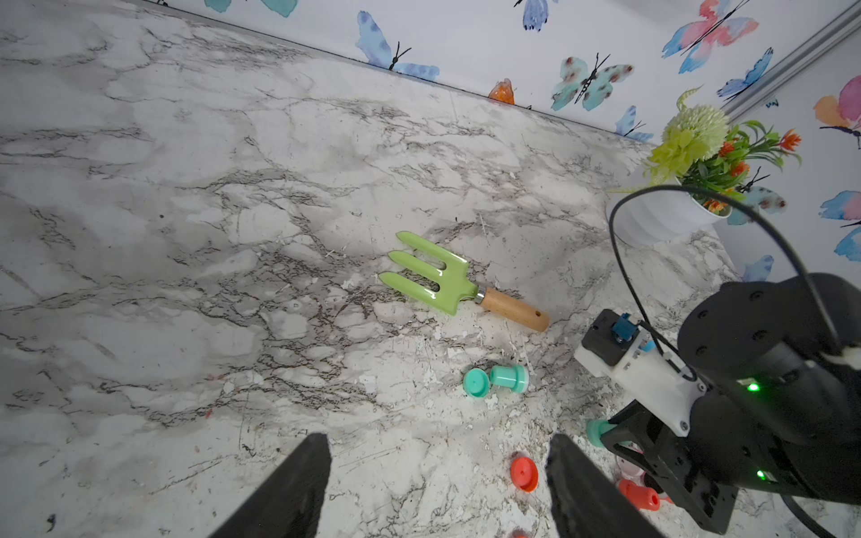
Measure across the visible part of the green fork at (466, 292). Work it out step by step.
Physical size ≈ 18.8 cm
Opposite edges: (388, 253), (543, 330)
Size in the image = √((543 - 388)² + (330 - 253)²) = 173 px
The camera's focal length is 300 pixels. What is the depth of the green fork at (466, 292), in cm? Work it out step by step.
Distance from the camera = focal length × physical size / size in the image = 300 × 18.8 / 173 = 32.6 cm
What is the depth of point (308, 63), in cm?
38.5
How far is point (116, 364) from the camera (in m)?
0.213
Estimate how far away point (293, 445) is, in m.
0.233
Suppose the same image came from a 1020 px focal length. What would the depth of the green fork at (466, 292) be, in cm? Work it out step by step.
Distance from the camera = focal length × physical size / size in the image = 1020 × 18.8 / 173 = 110.8 cm
